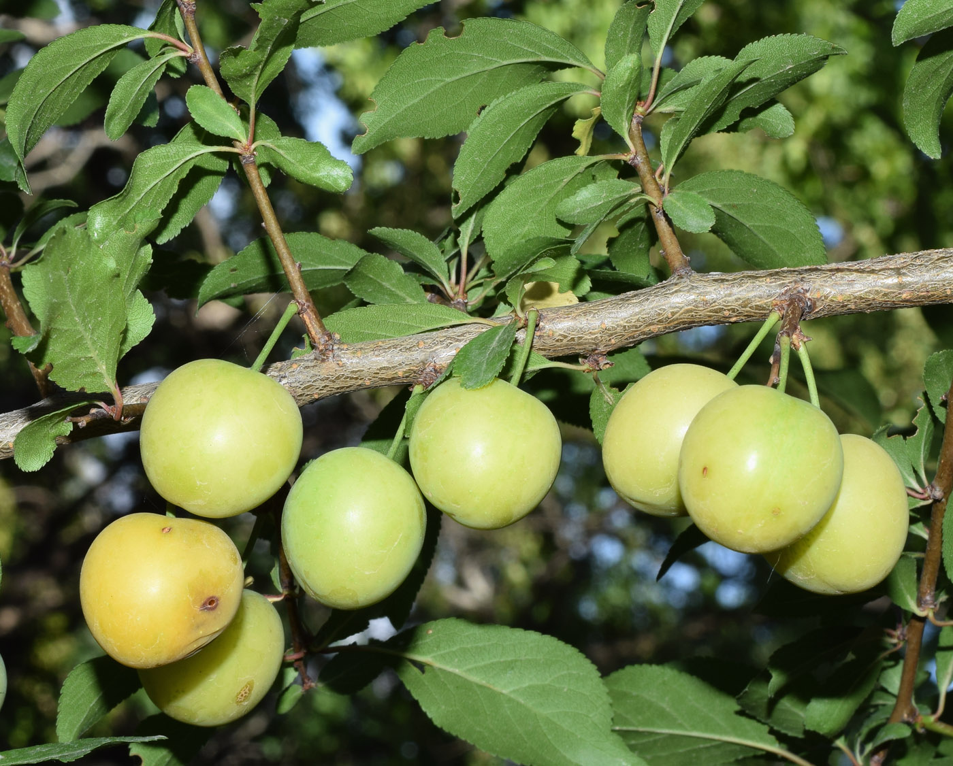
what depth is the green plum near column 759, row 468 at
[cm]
21.9 cm.
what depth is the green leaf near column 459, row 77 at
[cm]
27.7 cm.
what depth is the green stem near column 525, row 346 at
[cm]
25.0 cm.
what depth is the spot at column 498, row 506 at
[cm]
23.5 cm.
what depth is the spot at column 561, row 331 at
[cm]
25.6 cm.
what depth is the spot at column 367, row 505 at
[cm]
23.3 cm.
